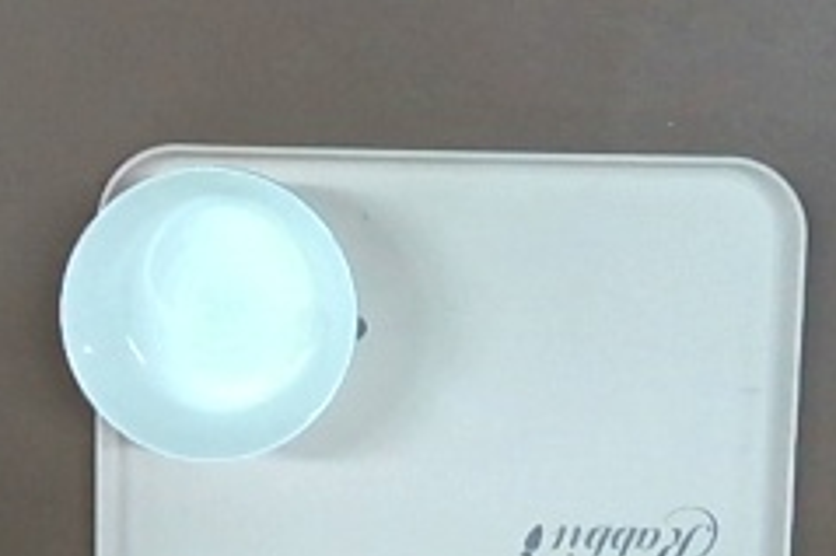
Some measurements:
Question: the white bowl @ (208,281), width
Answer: 12.1 centimetres

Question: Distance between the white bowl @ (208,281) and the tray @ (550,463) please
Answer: 17.2 centimetres

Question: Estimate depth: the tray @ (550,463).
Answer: 60.2 centimetres

